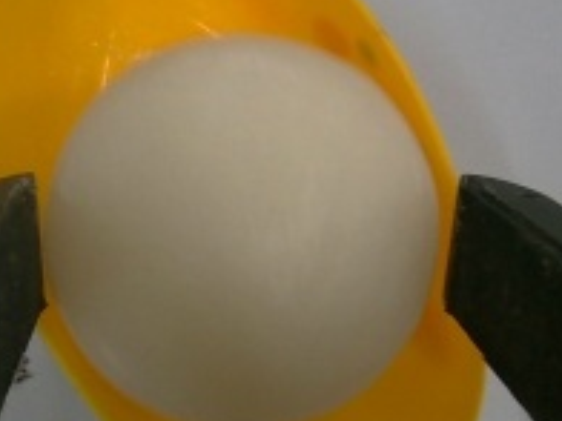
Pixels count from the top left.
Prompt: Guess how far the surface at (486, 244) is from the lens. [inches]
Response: About 3.6 inches.

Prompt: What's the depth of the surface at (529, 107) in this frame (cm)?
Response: About 16.4 centimetres.

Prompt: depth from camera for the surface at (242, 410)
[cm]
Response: About 8.1 centimetres.

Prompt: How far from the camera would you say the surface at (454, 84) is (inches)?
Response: About 6.4 inches.

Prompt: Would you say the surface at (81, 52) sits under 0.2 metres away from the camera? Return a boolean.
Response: True

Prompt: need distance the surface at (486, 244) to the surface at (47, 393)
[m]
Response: About 0.116 metres.

